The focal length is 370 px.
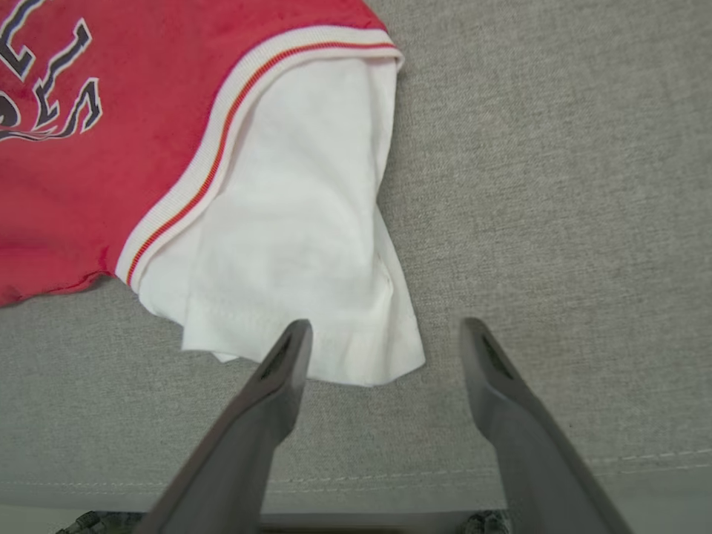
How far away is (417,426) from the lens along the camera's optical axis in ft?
0.447

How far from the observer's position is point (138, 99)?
173mm

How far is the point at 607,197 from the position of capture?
0.382 ft

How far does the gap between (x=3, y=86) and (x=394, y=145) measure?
9.35 inches

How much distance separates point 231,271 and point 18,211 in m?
0.129

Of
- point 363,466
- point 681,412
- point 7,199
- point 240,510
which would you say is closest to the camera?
point 240,510

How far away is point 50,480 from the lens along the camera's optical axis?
185 mm

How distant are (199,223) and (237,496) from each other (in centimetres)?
10.7

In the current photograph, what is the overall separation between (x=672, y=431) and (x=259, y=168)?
0.164 meters

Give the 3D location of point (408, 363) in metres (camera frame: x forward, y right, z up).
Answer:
(0.129, 0.018, -0.034)

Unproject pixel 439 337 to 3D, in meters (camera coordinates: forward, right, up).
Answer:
(0.133, 0.031, -0.026)

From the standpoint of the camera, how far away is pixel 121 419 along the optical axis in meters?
0.169

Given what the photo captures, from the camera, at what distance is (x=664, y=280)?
111 millimetres

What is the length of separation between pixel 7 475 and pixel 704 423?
1.039 ft

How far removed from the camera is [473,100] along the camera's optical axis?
0.129m

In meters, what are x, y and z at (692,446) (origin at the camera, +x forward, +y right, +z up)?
(0.107, 0.108, -0.058)

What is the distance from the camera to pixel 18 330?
19.0 centimetres

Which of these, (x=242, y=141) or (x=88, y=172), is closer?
(x=242, y=141)

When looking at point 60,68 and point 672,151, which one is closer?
point 672,151

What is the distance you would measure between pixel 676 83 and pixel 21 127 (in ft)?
1.023

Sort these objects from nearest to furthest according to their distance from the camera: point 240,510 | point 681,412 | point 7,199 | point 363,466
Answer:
point 240,510 < point 681,412 < point 363,466 < point 7,199

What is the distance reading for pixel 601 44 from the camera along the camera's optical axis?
11.6cm

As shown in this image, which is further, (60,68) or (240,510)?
(60,68)
